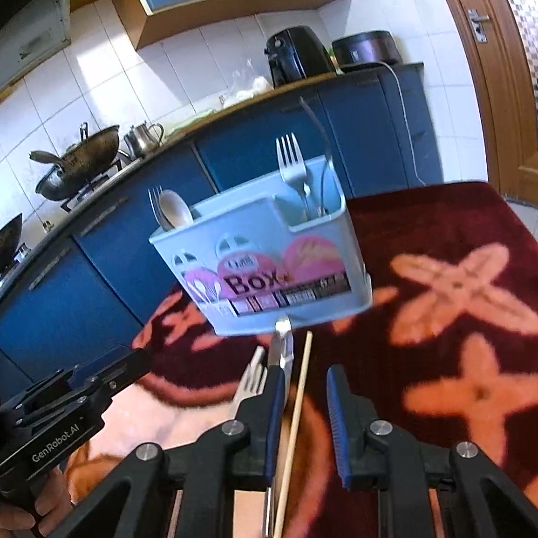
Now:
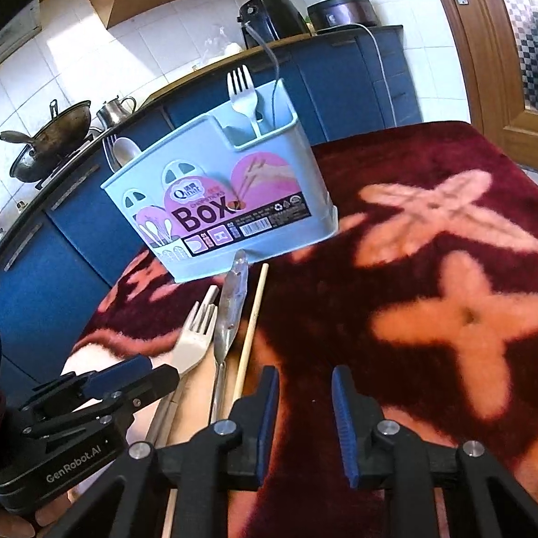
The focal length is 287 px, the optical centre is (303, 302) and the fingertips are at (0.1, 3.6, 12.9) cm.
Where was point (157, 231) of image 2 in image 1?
[205, 290]
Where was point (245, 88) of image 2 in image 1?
[295, 161]
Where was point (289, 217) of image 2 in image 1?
[331, 290]
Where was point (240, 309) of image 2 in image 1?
[288, 373]
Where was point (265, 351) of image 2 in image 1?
[312, 414]
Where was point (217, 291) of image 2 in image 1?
[264, 353]
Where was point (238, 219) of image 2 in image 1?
[285, 289]
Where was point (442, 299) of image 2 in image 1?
[460, 378]
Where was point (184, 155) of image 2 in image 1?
[240, 229]
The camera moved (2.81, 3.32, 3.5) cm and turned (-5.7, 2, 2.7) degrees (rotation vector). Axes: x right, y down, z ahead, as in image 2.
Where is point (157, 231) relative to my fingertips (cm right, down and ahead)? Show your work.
In image 1: (205, 290)
Lens distortion: too large to triangulate
Depth by eye: about 24.3 cm
Right of the camera: about -14.0 cm
Down from the camera: about -6.7 cm
Offset = (right, down, depth) - fingertips = (-14.0, -6.7, 24.3) - (0.1, 3.6, 12.9) = (-14.1, -10.3, 11.4) cm
Between the fingers? no
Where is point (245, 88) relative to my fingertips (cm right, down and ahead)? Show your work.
In image 1: (295, 161)
Lens distortion: too large to triangulate
Depth by eye: about 19.6 cm
Right of the camera: about -5.1 cm
Down from the camera: about -18.7 cm
Offset = (right, down, depth) - fingertips = (-5.1, -18.7, 19.6) - (0.1, 3.6, 12.9) = (-5.2, -22.3, 6.7) cm
Between the fingers? no
